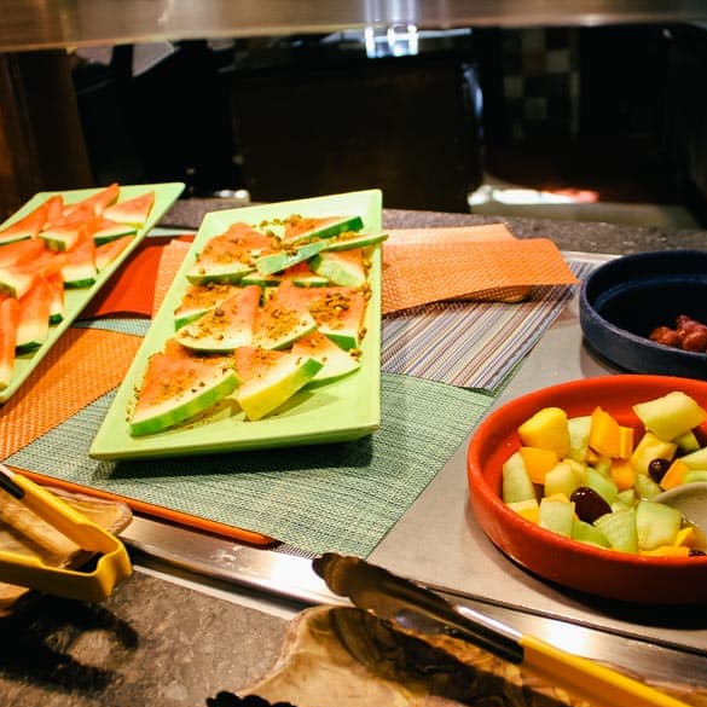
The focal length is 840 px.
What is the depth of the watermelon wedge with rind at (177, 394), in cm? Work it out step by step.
Edge pixels: (138, 389), (236, 388)
Actual size ≈ 12.5 cm
Size in the image = √((236 - 138)² + (389 - 388)²) = 98 px
Depth = focal length × actual size / size in the image = 840 × 12.5 / 98 = 107.1 cm
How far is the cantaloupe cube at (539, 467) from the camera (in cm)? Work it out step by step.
Edge pixels: (523, 460), (560, 460)
Actual size ≈ 3.9 cm
Size in the image = 560 - 523 = 37 px
Depth = focal length × actual size / size in the image = 840 × 3.9 / 37 = 88.5 cm
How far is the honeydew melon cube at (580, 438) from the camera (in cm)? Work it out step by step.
Edge pixels: (580, 416), (580, 461)
Actual size ≈ 5.0 cm
Size in the image = 461 - 416 = 45 px
Depth = focal length × actual size / size in the image = 840 × 5.0 / 45 = 93.3 cm
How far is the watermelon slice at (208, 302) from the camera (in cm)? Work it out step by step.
Edge pixels: (175, 326), (240, 287)
Actual size ≈ 12.1 cm
Size in the image = √((240 - 175)² + (326 - 287)²) = 76 px
Depth = focal length × actual size / size in the image = 840 × 12.1 / 76 = 133.7 cm
